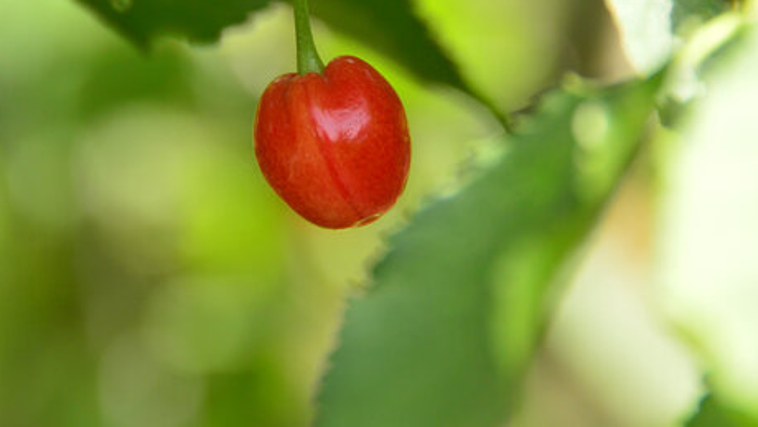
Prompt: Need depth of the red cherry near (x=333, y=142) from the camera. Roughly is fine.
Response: About 25 centimetres.

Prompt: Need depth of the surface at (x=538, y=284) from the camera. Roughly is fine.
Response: About 20 centimetres.

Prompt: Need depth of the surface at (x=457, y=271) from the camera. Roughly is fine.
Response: About 20 centimetres.

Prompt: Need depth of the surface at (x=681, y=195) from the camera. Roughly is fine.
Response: About 18 centimetres.

